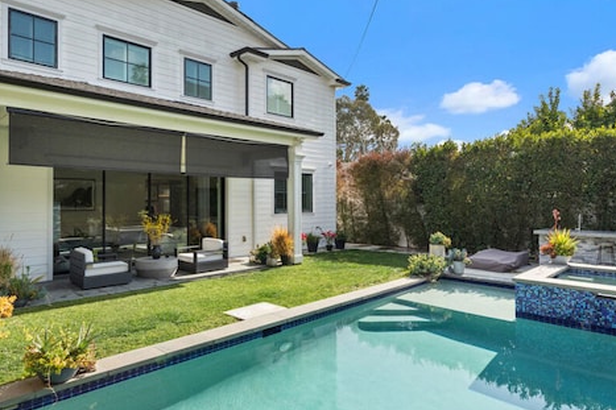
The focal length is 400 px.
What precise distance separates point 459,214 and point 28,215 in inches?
501

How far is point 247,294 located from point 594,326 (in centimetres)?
628

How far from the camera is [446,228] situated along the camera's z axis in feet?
47.3

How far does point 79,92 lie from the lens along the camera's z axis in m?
7.24

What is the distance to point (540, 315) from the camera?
298 inches

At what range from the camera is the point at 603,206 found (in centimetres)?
1159

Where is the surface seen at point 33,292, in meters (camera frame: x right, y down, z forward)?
(-5.17, 1.64, 7.32)

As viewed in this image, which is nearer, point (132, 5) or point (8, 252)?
point (8, 252)

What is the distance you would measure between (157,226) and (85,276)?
2.35 metres

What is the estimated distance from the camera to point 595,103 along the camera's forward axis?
27.5 meters

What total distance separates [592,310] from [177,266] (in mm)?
8979

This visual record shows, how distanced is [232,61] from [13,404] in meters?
11.9

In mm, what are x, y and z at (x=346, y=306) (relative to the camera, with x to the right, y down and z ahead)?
(732, 1983, 7790)

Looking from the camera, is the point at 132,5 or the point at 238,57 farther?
the point at 238,57

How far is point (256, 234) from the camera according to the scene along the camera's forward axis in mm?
13494

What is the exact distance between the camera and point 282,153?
38.5 feet

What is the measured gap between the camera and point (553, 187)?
12263mm

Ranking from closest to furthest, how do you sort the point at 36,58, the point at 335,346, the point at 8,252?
the point at 335,346 → the point at 8,252 → the point at 36,58

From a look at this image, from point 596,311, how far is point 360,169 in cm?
1042

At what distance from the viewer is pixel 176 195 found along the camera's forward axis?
11.6 m

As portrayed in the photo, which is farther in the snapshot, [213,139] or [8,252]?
[213,139]

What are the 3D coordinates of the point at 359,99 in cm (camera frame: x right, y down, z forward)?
(491, -1019, 3892)

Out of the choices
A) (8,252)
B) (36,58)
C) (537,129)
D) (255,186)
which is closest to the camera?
(8,252)
